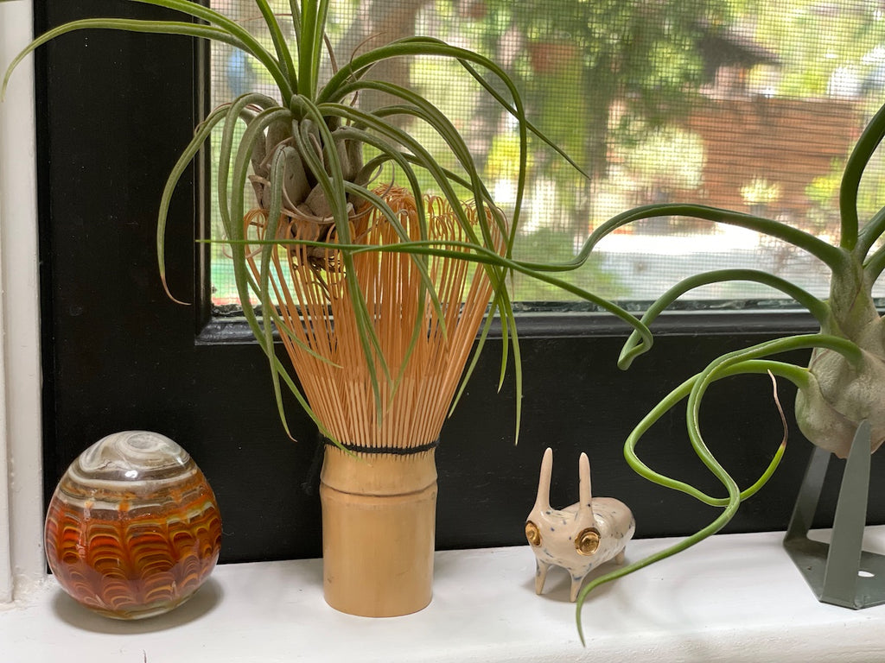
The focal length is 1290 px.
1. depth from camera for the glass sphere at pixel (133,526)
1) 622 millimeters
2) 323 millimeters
2
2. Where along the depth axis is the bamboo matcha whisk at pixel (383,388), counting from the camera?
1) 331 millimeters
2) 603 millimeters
1
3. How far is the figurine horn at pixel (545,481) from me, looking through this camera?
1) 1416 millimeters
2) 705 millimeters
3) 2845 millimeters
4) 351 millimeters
4
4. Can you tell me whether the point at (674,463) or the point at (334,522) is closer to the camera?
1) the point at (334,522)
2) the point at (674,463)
1
